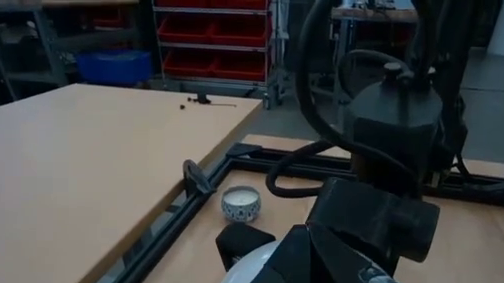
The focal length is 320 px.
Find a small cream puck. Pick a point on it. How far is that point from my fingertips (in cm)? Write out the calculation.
Where the fingertips would meet: pixel (309, 239), depth ~ 11.0 cm
Small cream puck: pixel (240, 204), depth ~ 51.7 cm
Forward = object depth - fingertip depth = 51.7 - 11.0 = 40.7 cm
Right of the fingertips ~ -7.2 cm
Down from the fingertips ~ 1.6 cm
Total distance = sqrt(forward**2 + right**2 + down**2) = sqrt(40.7**2 + (-7.2)**2 + 1.6**2) = 41.4 cm
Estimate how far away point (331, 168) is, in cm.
68.0
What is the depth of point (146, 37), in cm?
325.2
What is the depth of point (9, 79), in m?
2.704
